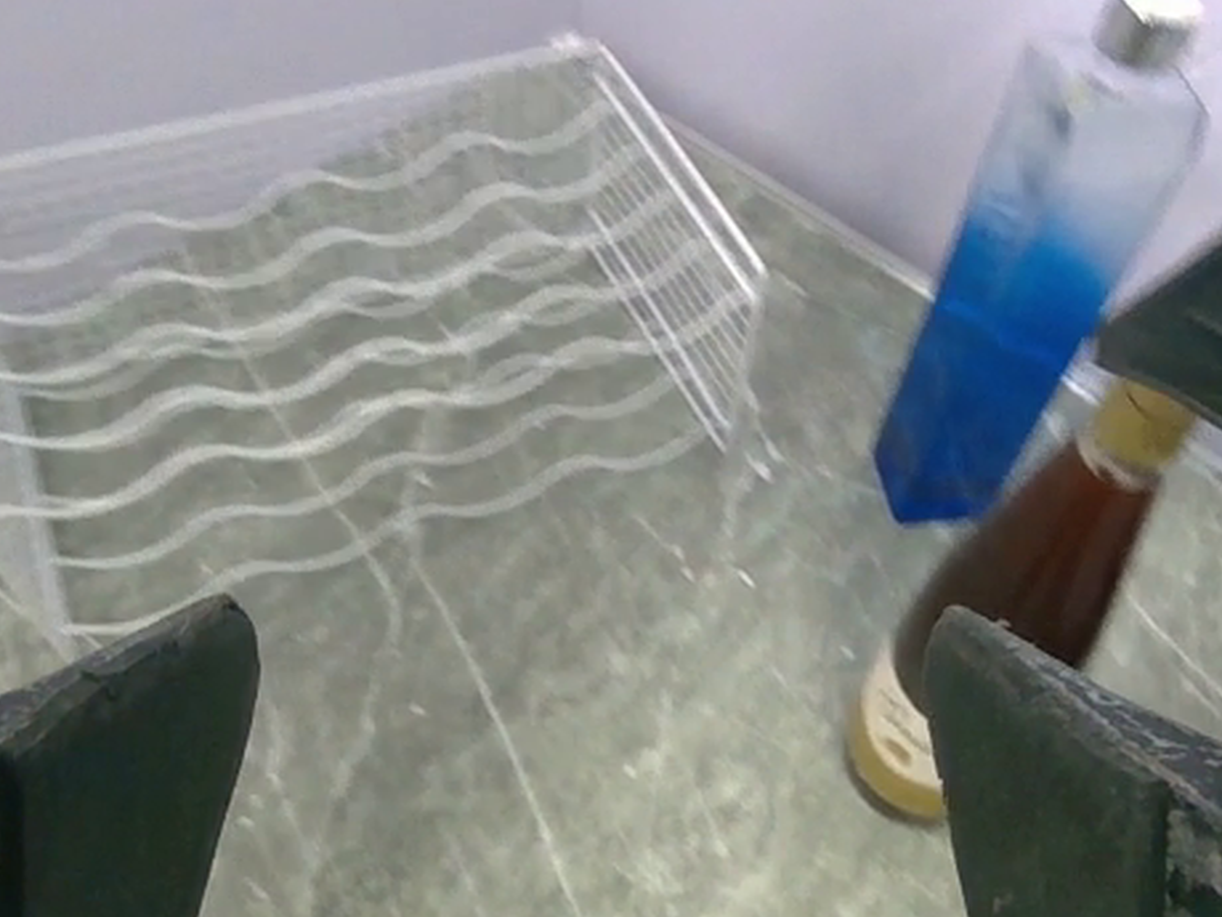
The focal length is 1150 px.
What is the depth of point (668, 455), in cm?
67.1
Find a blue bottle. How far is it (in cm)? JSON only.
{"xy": [1095, 142], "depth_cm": 45.5}
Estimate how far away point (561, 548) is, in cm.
62.8
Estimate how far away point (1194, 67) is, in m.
0.624
